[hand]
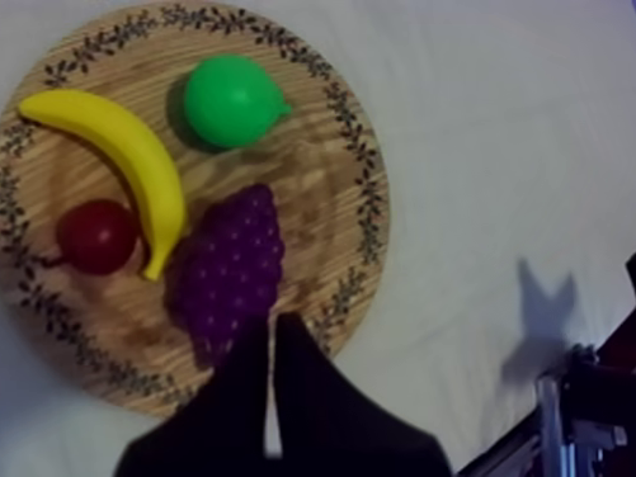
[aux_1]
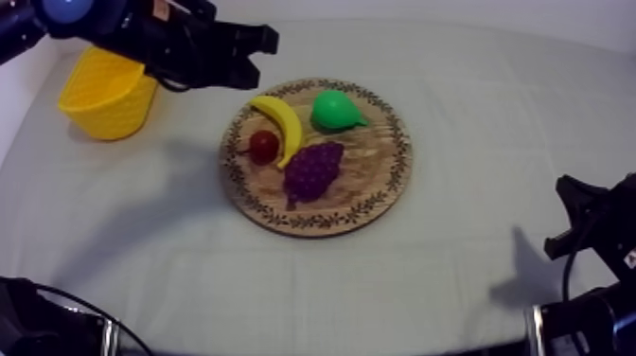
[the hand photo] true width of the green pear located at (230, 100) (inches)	2.7
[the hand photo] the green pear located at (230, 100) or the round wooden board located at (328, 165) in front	green pear
